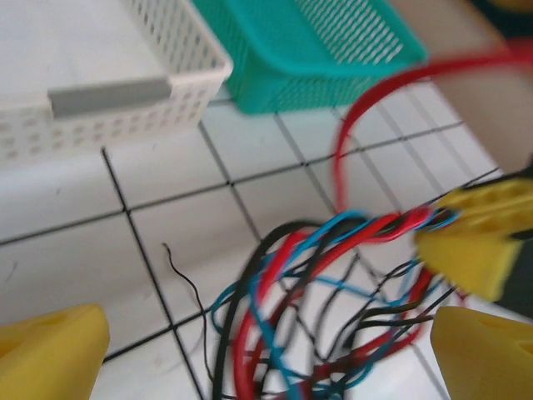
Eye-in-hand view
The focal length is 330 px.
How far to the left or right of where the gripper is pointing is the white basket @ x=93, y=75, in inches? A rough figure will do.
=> left by 7in
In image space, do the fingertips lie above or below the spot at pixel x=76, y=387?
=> above
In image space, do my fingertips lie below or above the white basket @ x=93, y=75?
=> below
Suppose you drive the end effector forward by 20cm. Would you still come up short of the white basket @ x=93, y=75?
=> yes
